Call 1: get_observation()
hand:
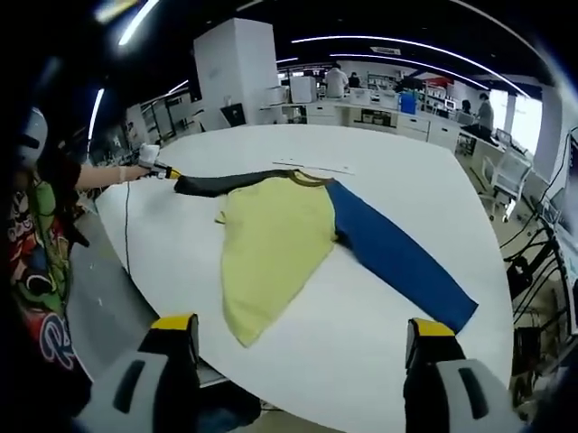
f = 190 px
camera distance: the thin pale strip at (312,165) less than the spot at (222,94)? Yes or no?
yes
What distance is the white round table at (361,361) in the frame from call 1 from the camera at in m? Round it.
0.19 m
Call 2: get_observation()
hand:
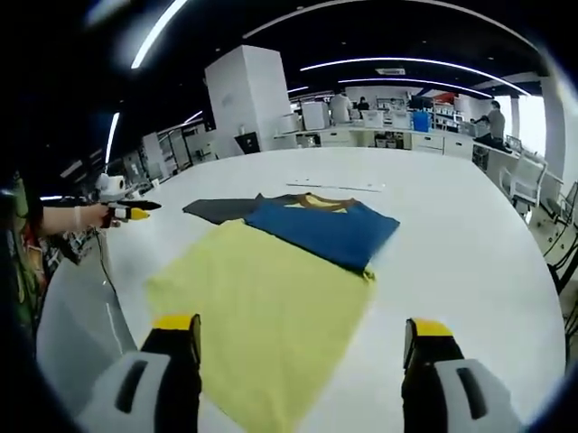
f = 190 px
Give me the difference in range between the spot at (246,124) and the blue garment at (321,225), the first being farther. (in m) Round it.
2.30 m
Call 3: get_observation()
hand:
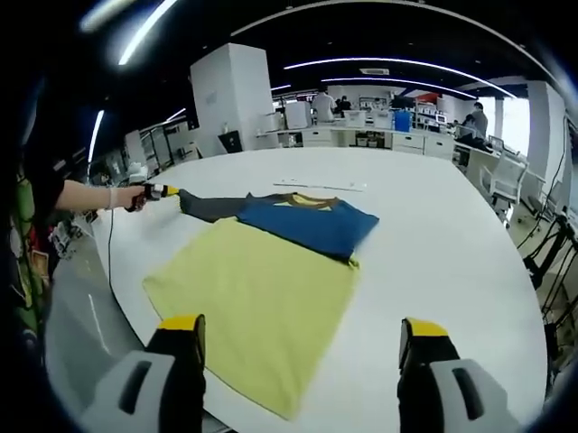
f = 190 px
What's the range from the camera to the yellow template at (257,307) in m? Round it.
0.24 m
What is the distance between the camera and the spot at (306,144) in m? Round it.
2.37 m
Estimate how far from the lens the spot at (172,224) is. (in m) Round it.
0.49 m
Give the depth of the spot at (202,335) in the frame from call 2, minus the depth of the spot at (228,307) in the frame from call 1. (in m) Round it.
-0.06 m
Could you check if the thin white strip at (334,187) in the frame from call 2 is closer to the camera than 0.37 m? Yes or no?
no
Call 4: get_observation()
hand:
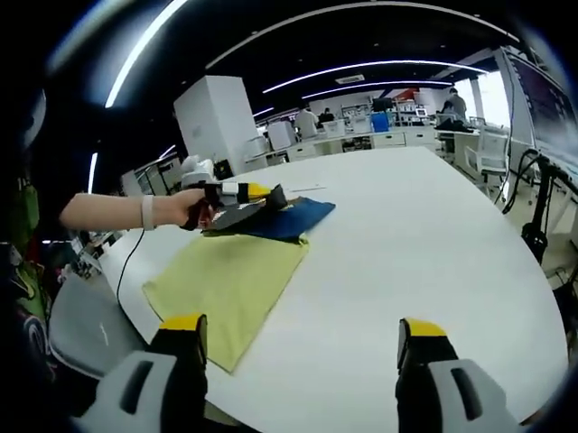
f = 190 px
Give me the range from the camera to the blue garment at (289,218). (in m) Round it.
0.42 m
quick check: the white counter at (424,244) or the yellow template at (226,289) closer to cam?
the white counter
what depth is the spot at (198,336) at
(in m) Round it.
0.08 m
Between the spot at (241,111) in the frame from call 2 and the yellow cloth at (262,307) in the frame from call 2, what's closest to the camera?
the yellow cloth at (262,307) in the frame from call 2
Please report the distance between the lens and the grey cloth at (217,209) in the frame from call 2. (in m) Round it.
0.53 m
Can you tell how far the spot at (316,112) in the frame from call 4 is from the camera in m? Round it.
5.68 m
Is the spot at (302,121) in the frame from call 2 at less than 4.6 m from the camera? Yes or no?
yes
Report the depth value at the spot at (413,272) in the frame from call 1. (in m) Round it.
0.28 m
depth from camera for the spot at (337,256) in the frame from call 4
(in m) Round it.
0.28 m
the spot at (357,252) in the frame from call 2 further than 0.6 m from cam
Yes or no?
no
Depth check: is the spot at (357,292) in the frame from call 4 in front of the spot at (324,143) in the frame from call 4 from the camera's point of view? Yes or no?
yes
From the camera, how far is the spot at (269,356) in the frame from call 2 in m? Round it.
0.17 m
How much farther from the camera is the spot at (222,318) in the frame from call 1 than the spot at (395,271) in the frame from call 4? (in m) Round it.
0.04 m
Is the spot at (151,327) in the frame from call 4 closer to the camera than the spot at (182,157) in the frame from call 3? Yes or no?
yes
